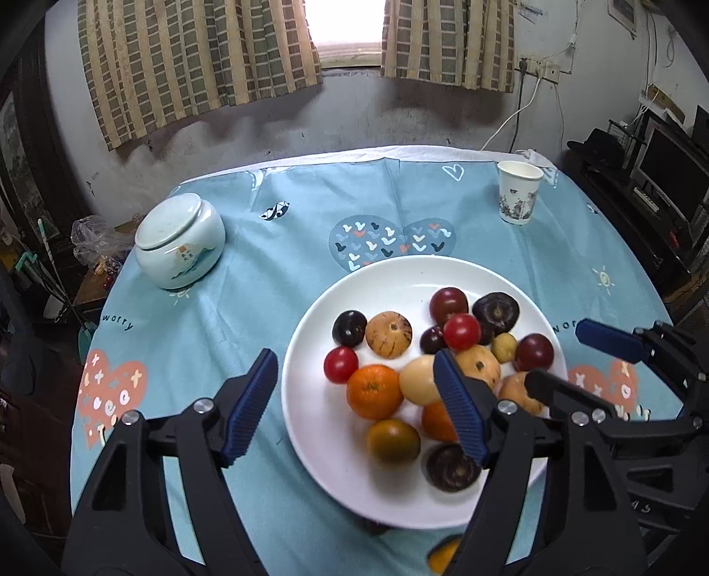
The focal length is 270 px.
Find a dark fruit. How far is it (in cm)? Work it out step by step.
Position in the image: (348, 328)
Edges: (333, 325), (364, 331)
Span in pixels = √((364 - 333)² + (331 - 325)²) = 32 px
Physical span ≈ 2.8 cm
Depth = focal length × physical span / span in pixels = 270 × 2.8 / 32 = 23.6 cm
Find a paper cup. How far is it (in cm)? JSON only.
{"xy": [520, 178], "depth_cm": 30.3}
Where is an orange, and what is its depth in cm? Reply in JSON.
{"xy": [375, 397], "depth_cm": 18.5}
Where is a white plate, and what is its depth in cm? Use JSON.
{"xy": [326, 433], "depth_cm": 19.5}
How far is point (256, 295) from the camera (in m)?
0.300
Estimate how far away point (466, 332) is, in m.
0.203
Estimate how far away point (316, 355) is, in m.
0.235
